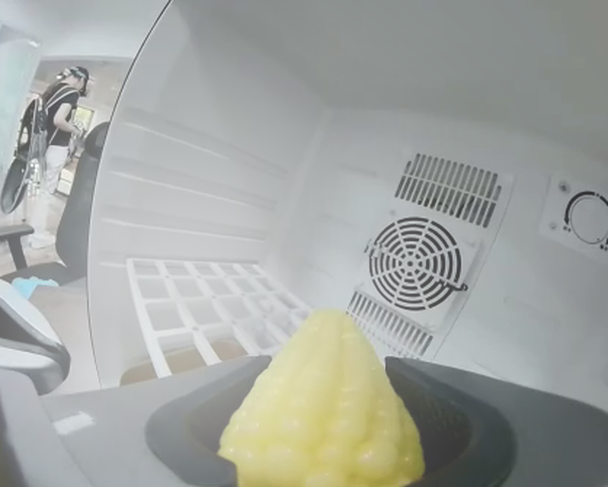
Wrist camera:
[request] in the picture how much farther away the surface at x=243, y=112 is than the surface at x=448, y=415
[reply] Around 15.3 cm
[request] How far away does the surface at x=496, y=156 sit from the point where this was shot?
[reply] Around 14.0 cm
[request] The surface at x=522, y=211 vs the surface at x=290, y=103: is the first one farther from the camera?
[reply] No
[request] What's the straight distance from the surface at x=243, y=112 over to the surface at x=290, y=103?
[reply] Around 5.8 cm
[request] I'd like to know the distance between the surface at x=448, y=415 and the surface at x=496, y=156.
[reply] Around 20.0 cm
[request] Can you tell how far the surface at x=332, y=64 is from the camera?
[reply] Around 16.9 cm
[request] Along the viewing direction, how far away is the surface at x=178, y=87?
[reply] Around 15.5 cm
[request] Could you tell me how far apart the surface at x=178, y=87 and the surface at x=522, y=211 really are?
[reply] Around 30.6 cm
